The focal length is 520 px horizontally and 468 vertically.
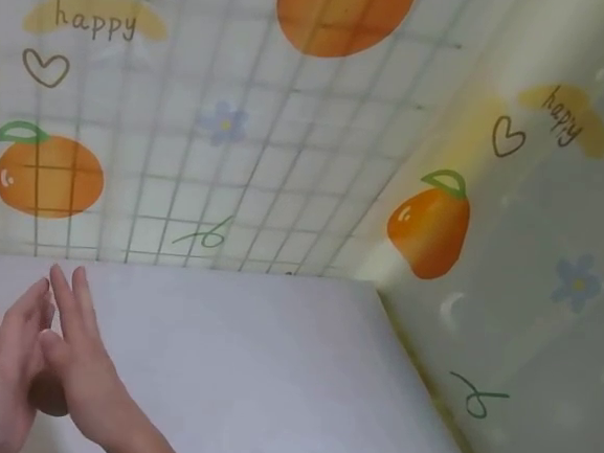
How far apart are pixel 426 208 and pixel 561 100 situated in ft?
0.78

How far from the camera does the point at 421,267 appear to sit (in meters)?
0.91

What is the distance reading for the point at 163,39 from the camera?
0.61 m

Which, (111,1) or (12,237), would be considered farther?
(12,237)

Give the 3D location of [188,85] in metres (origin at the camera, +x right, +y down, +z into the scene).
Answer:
(-0.141, -0.198, 0.663)

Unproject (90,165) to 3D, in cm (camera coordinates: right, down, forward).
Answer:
(-29.8, -10.1, 71.2)

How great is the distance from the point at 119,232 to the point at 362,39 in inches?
17.78

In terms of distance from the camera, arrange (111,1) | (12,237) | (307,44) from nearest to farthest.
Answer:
(111,1), (307,44), (12,237)

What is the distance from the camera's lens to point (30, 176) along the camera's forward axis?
689mm

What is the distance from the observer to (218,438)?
691mm

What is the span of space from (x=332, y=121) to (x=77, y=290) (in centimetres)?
44.1

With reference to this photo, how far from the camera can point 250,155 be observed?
0.76m

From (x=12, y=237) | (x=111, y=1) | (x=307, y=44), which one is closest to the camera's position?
(x=111, y=1)

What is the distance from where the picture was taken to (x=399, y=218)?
92.2 centimetres

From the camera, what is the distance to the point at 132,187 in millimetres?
758

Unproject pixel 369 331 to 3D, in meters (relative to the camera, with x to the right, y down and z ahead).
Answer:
(0.111, 0.202, 0.951)

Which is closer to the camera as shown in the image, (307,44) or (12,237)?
(307,44)

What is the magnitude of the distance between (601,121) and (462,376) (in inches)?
15.16

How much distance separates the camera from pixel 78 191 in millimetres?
733

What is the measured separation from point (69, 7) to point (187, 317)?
0.55 meters

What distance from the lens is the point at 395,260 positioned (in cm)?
95.3

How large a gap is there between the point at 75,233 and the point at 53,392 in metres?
0.45
